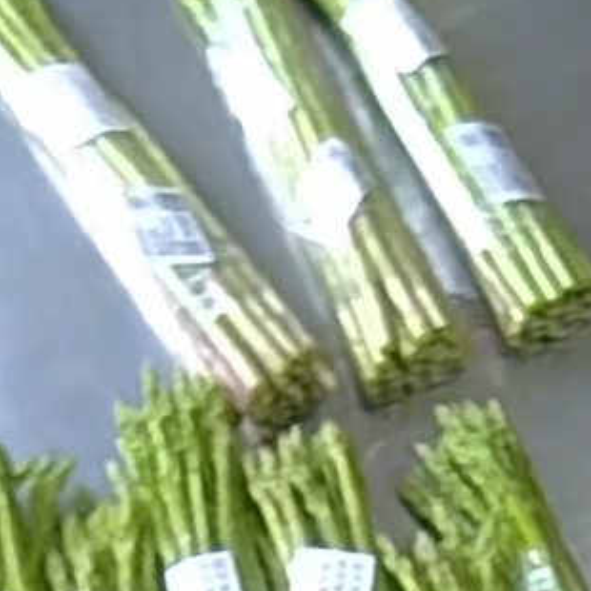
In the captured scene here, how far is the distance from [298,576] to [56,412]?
159 mm

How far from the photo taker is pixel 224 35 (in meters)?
0.665

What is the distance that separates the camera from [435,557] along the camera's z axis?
499mm

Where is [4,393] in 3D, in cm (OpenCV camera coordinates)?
(-13.1, 4.5, 60.8)

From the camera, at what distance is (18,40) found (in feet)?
2.155

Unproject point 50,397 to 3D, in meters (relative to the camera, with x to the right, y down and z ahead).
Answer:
(-0.110, 0.047, 0.606)

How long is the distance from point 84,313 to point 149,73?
0.452 ft

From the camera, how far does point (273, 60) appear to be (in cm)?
64.0

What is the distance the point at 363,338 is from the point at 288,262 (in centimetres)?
9.1

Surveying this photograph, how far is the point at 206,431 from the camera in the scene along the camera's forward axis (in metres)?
0.535

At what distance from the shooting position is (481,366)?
0.613 m

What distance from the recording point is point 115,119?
632 mm

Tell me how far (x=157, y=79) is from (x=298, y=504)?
0.875 feet

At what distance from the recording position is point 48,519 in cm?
54.3

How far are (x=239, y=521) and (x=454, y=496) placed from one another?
88 millimetres

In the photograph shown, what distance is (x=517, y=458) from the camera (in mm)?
529

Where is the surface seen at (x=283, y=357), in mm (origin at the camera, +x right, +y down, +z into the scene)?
(-5, 26, 548)
